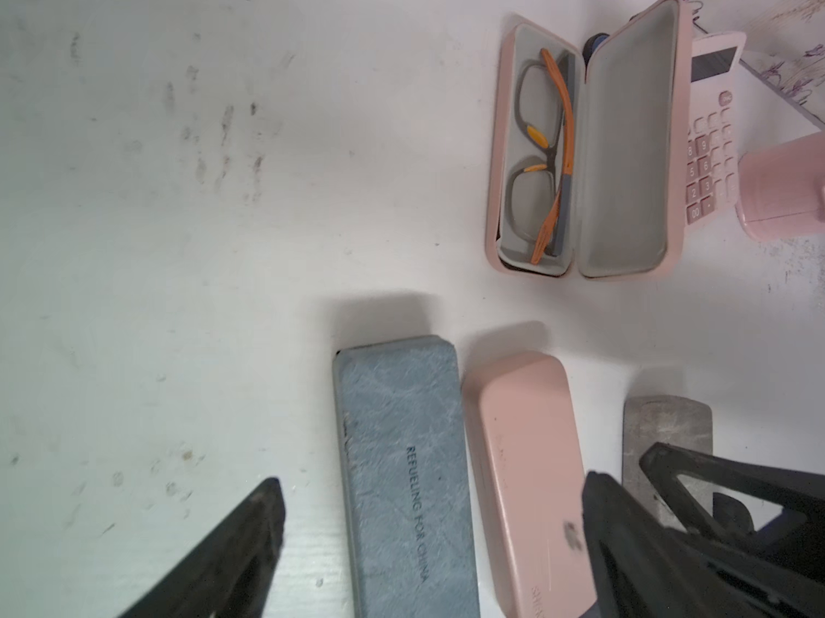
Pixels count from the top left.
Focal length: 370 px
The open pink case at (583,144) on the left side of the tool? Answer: Nope
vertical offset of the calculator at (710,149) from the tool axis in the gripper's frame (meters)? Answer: 0.041 up
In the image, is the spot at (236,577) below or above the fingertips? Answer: Below
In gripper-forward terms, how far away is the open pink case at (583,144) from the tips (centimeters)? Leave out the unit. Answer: 22.3
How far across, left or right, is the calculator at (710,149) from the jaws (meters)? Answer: 0.244 to the right
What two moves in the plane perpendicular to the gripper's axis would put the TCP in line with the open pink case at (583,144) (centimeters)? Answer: 10.4 to the right, 5.3 up
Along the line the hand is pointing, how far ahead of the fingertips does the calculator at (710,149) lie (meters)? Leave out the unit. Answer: 0.287
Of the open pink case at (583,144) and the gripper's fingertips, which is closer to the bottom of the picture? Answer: The gripper's fingertips
